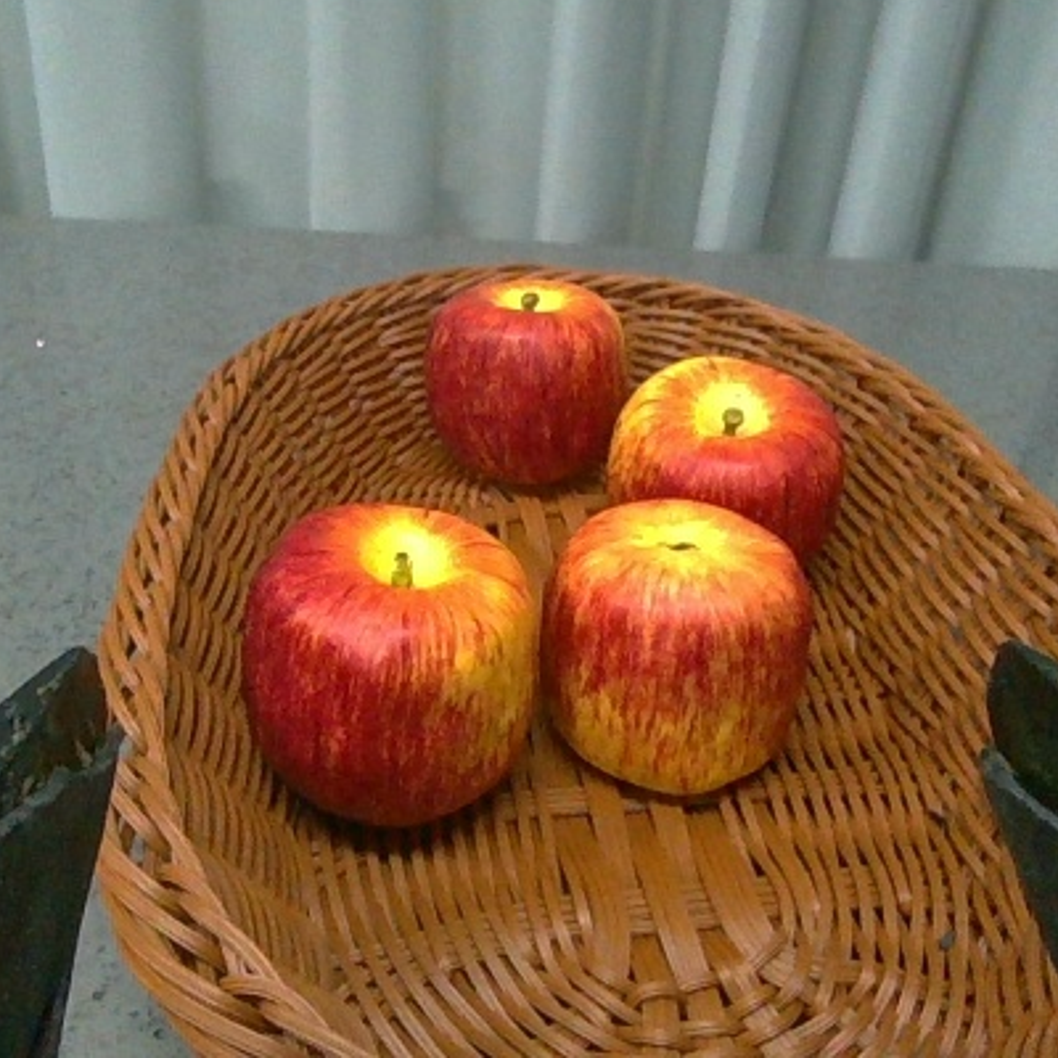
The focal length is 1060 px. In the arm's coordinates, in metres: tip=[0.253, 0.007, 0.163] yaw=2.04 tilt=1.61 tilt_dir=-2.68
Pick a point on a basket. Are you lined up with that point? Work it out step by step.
Basket: at (834, 897)
Going straight down, the gripper lands: below the image
Error right in the image ≈ 0.087 m
Error up in the image ≈ 0.081 m
Image right, in the arm's axes = (cos(yaw), sin(yaw)) = (cos(2.04), sin(2.04)) = (-0.452, 0.892)
Image up, in the arm's axes = (-sin(yaw), cos(yaw)) = (-0.892, -0.452)
Move = error right × image right + error up × image up = 0.087 × (-0.452, 0.892) + 0.081 × (-0.892, -0.452) = (-0.112, 0.041) m
Goal = tip + move = (0.253, 0.007) + (-0.112, 0.041) = (0.141, 0.048) m
Length of the move = √((-0.112)² + 0.041²) = 0.119 m
Lined up (within 0.02 m)? 0.119 ≥ 0.02, so no
